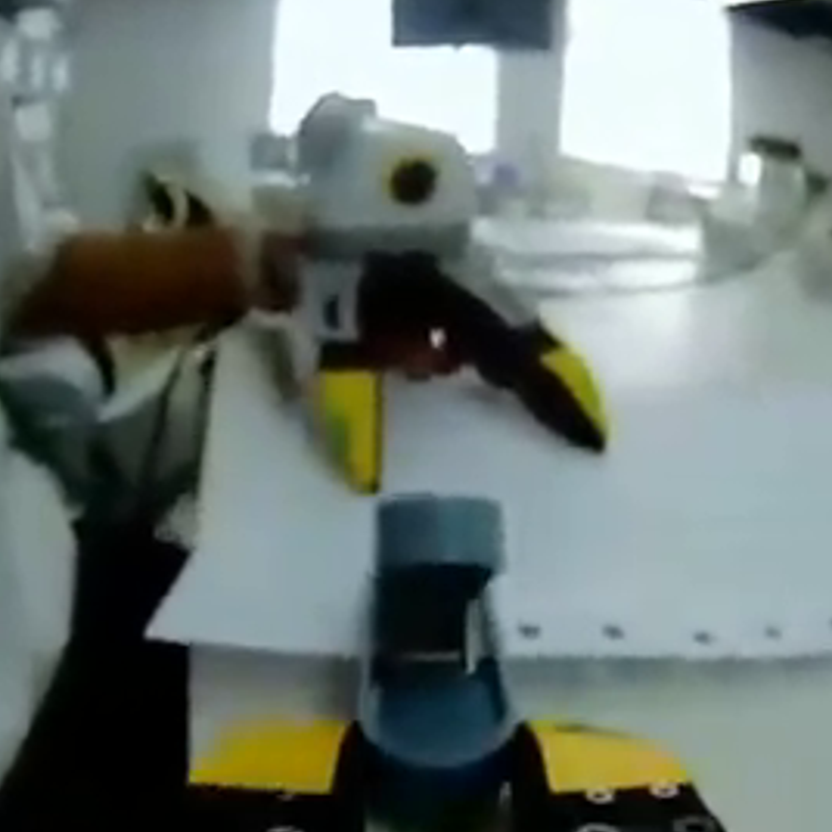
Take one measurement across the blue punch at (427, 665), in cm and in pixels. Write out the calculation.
Actual size ≈ 2.6 cm
Opposite edges: (364, 665), (501, 665)
Apparent size = 501 - 364 = 137 px
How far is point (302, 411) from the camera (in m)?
0.29
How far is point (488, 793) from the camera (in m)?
0.10
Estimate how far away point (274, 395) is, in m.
0.31
